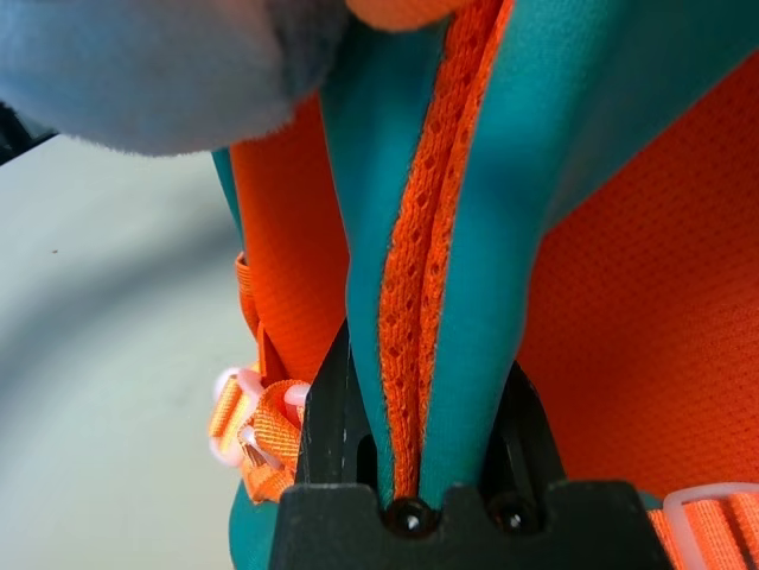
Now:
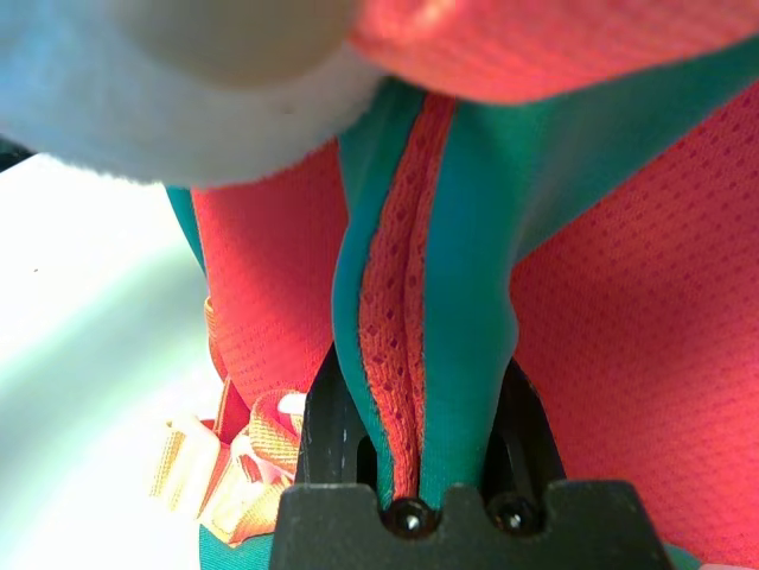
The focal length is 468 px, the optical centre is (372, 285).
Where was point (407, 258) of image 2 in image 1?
moved
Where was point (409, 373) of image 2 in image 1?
moved
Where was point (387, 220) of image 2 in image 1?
moved
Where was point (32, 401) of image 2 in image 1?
[86, 379]
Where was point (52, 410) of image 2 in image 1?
[106, 386]
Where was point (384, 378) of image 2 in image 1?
moved
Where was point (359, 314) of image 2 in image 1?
moved
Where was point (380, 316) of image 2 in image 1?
moved
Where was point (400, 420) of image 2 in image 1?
moved
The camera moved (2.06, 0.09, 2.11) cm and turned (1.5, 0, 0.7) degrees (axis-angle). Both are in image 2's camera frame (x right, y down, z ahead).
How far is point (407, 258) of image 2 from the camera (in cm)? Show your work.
Same point in image 1: it moved, so can't triangulate
Estimated depth ≈ 6.3 cm
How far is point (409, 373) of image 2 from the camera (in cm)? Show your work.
Same point in image 1: it moved, so can't triangulate
Estimated depth ≈ 7.2 cm
